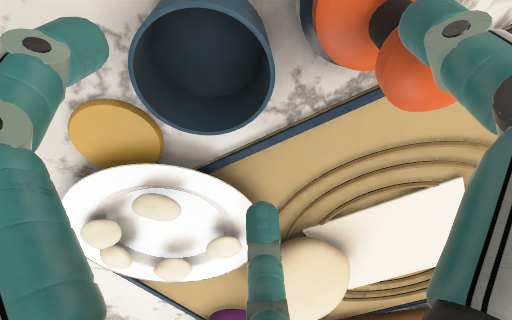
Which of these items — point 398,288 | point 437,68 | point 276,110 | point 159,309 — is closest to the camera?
point 437,68

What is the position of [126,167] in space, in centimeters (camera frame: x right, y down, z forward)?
(-11.7, 0.7, 29.0)

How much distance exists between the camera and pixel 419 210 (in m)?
0.365

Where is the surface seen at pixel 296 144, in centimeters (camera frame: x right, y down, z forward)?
(3.8, -1.4, 30.0)

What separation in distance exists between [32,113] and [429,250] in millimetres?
467

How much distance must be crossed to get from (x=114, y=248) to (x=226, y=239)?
0.124 metres

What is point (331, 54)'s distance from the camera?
0.664 ft

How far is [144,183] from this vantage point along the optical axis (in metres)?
0.308

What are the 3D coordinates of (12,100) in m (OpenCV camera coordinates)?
(-0.054, -0.013, 0.072)

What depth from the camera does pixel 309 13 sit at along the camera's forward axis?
0.656 ft

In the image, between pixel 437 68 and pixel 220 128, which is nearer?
pixel 437 68

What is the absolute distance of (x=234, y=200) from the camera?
0.328 m

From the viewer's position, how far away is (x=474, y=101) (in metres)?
0.076

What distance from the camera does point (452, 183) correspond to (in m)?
0.336

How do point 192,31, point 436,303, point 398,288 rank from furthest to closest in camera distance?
point 398,288 → point 192,31 → point 436,303

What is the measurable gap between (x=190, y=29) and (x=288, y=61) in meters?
0.076

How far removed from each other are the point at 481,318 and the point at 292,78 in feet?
0.753

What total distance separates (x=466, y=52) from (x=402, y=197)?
11.72 inches

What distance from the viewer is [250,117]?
22.2 cm

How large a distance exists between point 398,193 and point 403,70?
25.5 centimetres

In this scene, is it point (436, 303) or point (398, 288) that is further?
point (398, 288)

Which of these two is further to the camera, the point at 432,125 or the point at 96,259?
the point at 96,259

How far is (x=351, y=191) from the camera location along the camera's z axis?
348 millimetres
